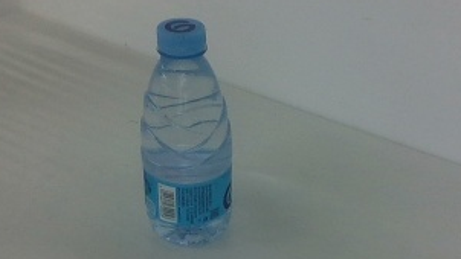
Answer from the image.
Would it be wrong to call the blue cap near 179,31 the larger one compared with the bottle near 186,134?
(a) yes
(b) no
Answer:
(a) yes
If a camera's view just spans the bottle near 186,134, would the blue cap near 179,31 at that same distance fit inside it too?
(a) no
(b) yes
Answer:
(b) yes
